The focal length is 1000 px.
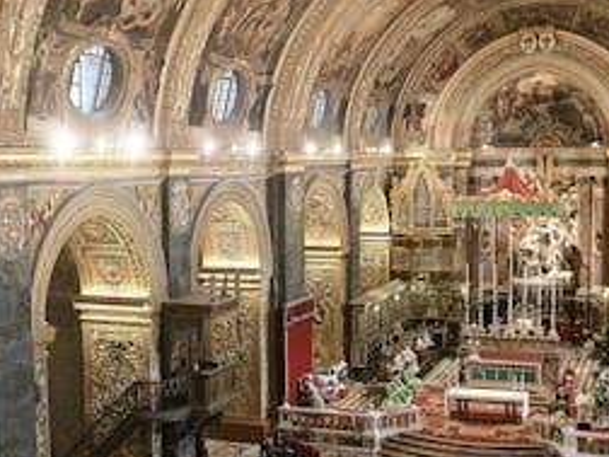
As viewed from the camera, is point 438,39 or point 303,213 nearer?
point 303,213

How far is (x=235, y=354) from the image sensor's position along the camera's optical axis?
77.6ft

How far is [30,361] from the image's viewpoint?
15479mm

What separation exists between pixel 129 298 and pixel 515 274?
2237cm

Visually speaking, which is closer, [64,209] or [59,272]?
[64,209]

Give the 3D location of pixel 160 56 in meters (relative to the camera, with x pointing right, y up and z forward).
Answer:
(-2.74, 3.26, 18.95)

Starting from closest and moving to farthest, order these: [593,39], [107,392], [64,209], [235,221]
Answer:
[64,209] < [107,392] < [235,221] < [593,39]

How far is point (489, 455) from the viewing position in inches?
909

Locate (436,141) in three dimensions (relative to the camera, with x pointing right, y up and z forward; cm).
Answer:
(473, 313, 3611)

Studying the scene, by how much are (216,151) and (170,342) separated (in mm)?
4716

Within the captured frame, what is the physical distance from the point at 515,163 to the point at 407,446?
53.4 feet

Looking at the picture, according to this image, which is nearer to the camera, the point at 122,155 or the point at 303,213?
the point at 122,155

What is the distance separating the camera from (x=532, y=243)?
124 ft

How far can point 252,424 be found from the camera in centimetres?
2464

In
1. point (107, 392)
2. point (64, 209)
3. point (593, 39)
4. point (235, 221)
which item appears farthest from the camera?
point (593, 39)

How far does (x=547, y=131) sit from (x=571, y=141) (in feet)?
3.11

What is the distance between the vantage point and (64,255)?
20.8 meters

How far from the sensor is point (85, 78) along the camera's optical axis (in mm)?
17423

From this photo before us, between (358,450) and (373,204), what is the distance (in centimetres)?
1247

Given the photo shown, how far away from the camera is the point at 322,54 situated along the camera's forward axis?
82.0ft

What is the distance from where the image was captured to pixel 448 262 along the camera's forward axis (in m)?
35.8

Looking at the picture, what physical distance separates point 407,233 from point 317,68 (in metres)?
11.6

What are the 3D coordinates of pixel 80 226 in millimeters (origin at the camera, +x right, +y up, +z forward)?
(-4207, 44, 18632)
